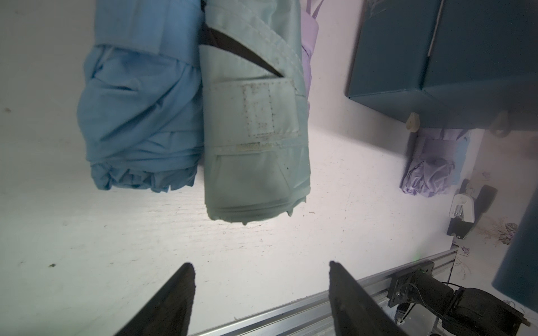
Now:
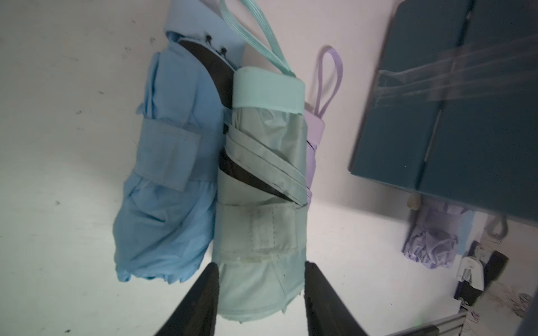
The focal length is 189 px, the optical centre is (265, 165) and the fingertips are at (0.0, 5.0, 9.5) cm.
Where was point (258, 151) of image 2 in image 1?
[245, 16]
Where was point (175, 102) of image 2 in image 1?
out of view
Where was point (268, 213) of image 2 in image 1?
[263, 89]
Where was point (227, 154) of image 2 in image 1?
[208, 25]
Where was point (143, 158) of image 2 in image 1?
[101, 22]
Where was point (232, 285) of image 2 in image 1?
[229, 179]
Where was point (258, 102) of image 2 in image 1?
out of view
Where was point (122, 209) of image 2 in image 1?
[84, 91]
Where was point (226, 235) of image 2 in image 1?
[217, 121]
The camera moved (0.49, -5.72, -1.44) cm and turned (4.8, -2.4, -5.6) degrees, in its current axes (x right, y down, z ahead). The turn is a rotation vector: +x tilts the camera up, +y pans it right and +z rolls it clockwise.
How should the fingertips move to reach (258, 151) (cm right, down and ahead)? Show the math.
Match in image 1: (245, 16)
Lens distortion: small
Without the rotation = (245, 16) rotated by (-4.8, 2.4, 5.6) degrees = (267, 40)
Disparity in y = 40 − 151 = -111 px
Pixels from centre = 40 − 165 = -125 px
Depth = (focal length × move down − pixels from centre × move ahead) / disparity = (189 × (-5.72) − (-125) × (-1.44)) / (-111) = (-1081.08 − 180) / (-111) = -1261.08 / (-111) = 11.4 cm
Right of the camera = (x − centre x) × depth / focal length = (258 − 265) × 11.4 / 189 = -0.4 cm
Down from the camera = (y − centre y) × depth / focal length = (151 − 165) × 11.4 / 189 = -0.8 cm
Offset = (right, down, depth) − fingertips = (-0.4, -0.8, 11.4) − (0.0, 5.0, 9.5) = (-0.4, -5.8, 1.9) cm
Between the fingers? no
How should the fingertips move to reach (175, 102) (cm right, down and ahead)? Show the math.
Match in image 1: out of view, so can't triangulate
Depth by eye ≈ 11.0 cm
Right of the camera ≈ -5.2 cm
Down from the camera ≈ -3.5 cm
Offset = (right, down, depth) − fingertips = (-5.2, -3.5, 11.0) − (0.0, 5.0, 9.5) = (-5.2, -8.5, 1.5) cm
Between the fingers? no
